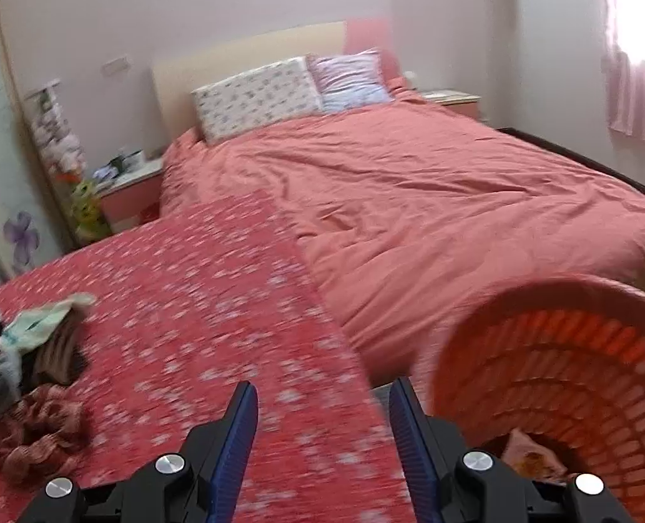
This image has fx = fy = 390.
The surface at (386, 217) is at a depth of 0.928 metres.
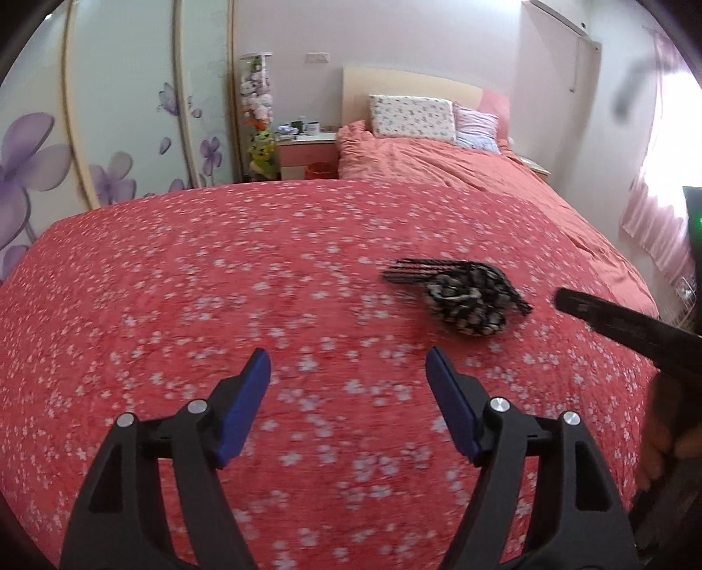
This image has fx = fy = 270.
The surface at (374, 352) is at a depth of 0.188 metres.
